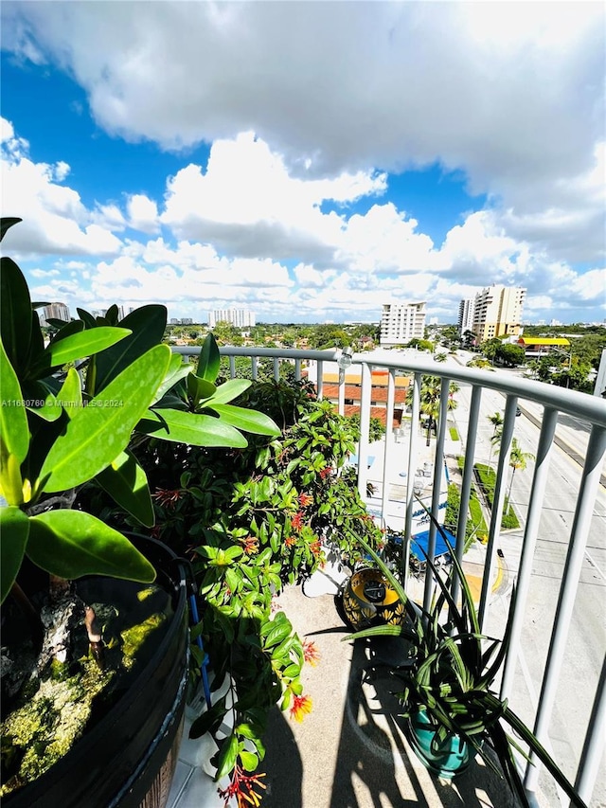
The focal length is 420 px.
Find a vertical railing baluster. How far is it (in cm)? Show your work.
Location: (529, 545)
Opposite edges: (504, 695), (549, 411)
Apparent size = √((549 − 504)² + (695 − 411)²) = 288 px
Real size ≈ 65.4 cm
Distance = focal length × real size / apparent size = 420 × 65.4 / 288 = 95.4 cm
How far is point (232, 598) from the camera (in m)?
1.04
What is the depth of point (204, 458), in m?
1.30
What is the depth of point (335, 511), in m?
1.43
